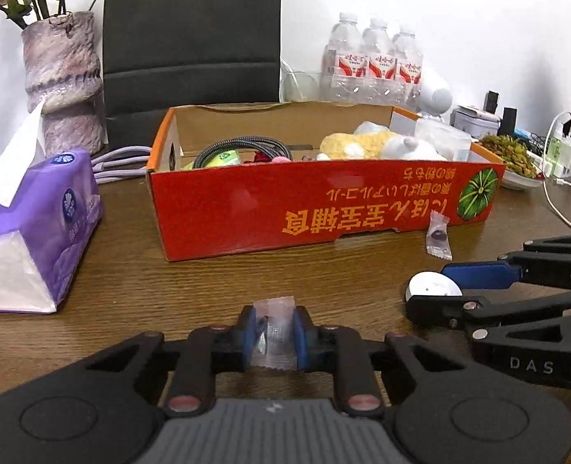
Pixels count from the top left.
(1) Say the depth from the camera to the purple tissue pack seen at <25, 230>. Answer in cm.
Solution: 12.9 centimeters from the camera.
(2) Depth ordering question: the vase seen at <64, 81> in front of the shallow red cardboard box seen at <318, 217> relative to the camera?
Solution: no
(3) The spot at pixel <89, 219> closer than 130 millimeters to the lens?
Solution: no
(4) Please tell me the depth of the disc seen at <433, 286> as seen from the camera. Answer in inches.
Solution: It's about 7.5 inches away.
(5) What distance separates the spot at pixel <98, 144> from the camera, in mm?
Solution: The camera is 422 millimeters from the spot at pixel <98, 144>.
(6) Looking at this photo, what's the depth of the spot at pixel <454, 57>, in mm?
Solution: Its depth is about 545 millimeters.
